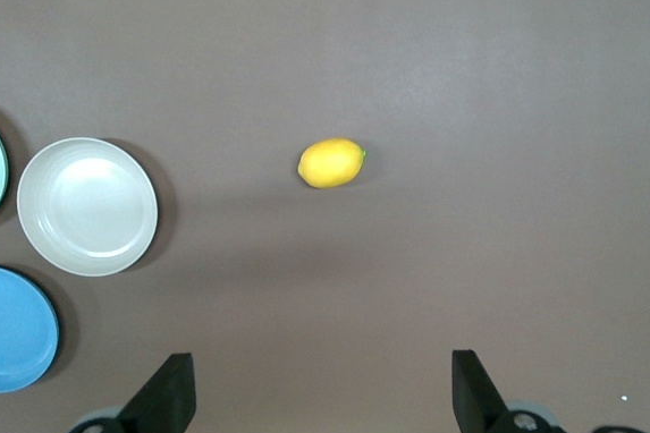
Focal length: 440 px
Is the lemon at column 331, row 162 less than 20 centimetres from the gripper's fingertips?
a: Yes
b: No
b
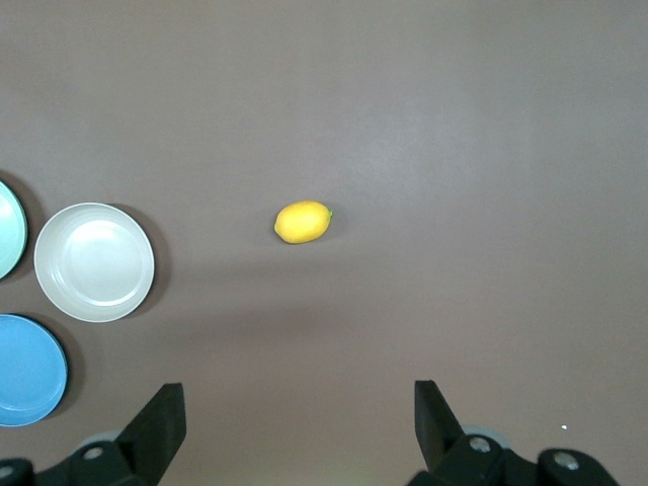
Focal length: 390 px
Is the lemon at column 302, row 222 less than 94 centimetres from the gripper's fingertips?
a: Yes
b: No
a
